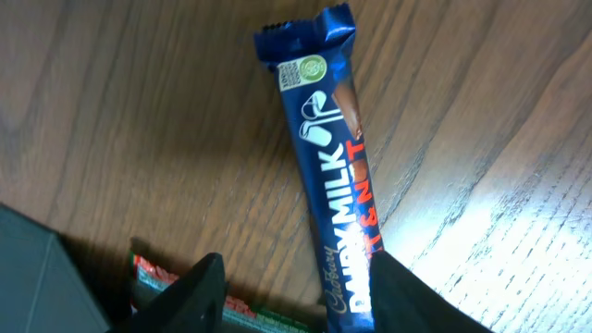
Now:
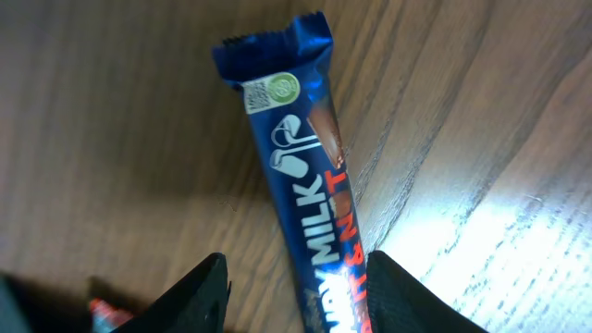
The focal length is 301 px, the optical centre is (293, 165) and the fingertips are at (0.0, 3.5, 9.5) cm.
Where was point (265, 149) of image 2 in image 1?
[294, 121]
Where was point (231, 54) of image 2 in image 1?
[269, 39]
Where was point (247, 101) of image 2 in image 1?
[281, 79]
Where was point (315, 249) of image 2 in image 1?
[336, 209]
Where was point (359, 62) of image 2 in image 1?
[378, 49]
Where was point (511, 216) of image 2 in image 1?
[511, 190]
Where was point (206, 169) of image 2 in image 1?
[240, 141]
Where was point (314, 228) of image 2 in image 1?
[335, 190]
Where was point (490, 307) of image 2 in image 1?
[491, 274]
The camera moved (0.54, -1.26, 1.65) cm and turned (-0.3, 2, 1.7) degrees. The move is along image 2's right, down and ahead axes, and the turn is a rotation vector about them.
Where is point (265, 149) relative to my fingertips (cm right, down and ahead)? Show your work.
Same point in image 1: (294, 121)
Lens distortion: small
Corrected for the turn = (294, 121) rotated by (0.3, -2, -1.7) degrees = (282, 120)
Disparity in y = 120 - 149 = -29 px
Pixels from centre = 120 - 165 = -45 px
Depth = (focal length * move down - pixels from centre * move ahead) / disparity = (301 * (-1.26) - (-45) * 1.65) / (-29) = (-379.26 - (-74.25)) / (-29) = -305.01 / (-29) = 10.5 cm
Right of the camera = (x - centre x) * depth / focal length = (265 - 293) * 10.5 / 301 = -1.0 cm
Down from the camera = (y - centre y) * depth / focal length = (149 - 165) * 10.5 / 301 = -0.6 cm
From the fingertips = (right, down, depth) - fingertips = (-1.0, -0.6, 10.5) - (0.0, 3.5, 9.5) = (-1.0, -4.1, 1.0) cm
Would the fingertips close on that exact spot? no
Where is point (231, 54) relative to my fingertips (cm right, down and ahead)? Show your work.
Same point in image 1: (269, 39)
Lens distortion: small
Corrected for the turn = (269, 39) rotated by (0.3, -2, -1.7) degrees = (255, 38)
Disparity in x = 255 - 231 = 24 px
Pixels from centre = 255 - 293 = -38 px
Depth = (focal length * move right - pixels from centre * move ahead) / disparity = (301 * 0.54 - (-38) * 1.65) / 24 = (162.54 - (-62.7)) / 24 = 225.24 / 24 = 9.4 cm
Right of the camera = (x - centre x) * depth / focal length = (231 - 293) * 9.4 / 301 = -1.9 cm
Down from the camera = (y - centre y) * depth / focal length = (54 - 165) * 9.4 / 301 = -3.5 cm
From the fingertips = (right, down, depth) - fingertips = (-1.9, -3.5, 9.4) - (0.0, 3.5, 9.5) = (-1.9, -7.0, -0.1) cm
Would the fingertips close on that exact spot? no
